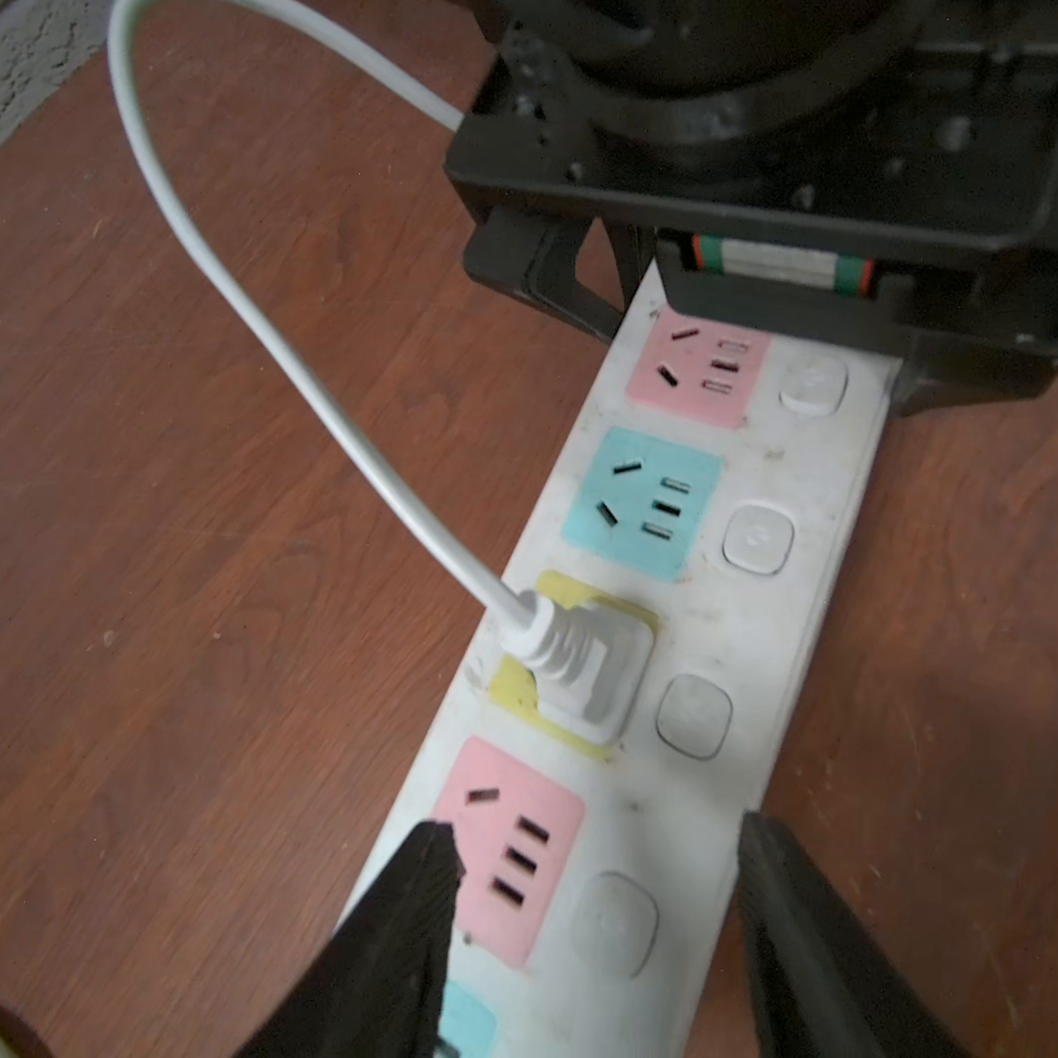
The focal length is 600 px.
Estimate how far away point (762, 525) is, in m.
0.14
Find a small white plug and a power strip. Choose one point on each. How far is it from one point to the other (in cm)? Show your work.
Small white plug: at (584, 648), depth ≈ 12.5 cm
Power strip: at (596, 838), depth ≈ 12.6 cm
Gap in the image plane ≈ 3.7 cm
Depth gap = 12.6 − 12.5 = 0.1 cm
Straight-line distance = √(gap in the image plane² + depth gap²) = √(3.7² + 0.1²) = 3.7 cm
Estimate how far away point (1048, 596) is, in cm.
15.3
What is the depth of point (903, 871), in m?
0.14
